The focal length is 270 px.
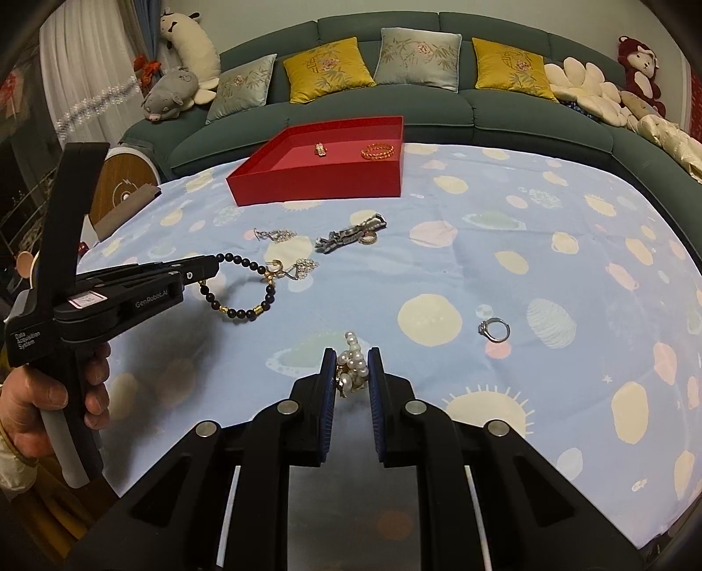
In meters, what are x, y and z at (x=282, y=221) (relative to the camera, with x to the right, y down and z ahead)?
(-0.086, -0.078, 0.321)

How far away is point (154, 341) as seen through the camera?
0.22m

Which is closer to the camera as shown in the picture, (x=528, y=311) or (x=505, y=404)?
(x=505, y=404)

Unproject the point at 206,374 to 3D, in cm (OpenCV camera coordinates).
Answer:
(-11.8, 7.3, 18.8)

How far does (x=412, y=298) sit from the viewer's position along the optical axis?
213 millimetres

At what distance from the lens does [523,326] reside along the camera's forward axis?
17.6 centimetres

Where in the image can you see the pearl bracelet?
[353, 362]

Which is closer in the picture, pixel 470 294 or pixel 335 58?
pixel 470 294

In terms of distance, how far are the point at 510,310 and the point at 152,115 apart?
1661 mm

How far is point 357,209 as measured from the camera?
31.3 centimetres

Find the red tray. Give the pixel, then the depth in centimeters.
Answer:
(316, 184), 32.5 centimeters

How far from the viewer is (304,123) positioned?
0.91 m

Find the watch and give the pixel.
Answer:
[351, 236]

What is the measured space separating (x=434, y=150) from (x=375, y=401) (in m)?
0.45

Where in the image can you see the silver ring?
(495, 329)

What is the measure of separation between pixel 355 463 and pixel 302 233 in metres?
0.24

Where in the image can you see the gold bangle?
(377, 151)

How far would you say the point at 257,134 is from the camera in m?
0.95

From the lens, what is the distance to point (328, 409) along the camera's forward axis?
79 mm

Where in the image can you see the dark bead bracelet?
(245,285)

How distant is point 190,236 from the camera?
1.135 ft

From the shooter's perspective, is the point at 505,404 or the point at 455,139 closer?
the point at 505,404

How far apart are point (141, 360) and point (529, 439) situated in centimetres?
33.4
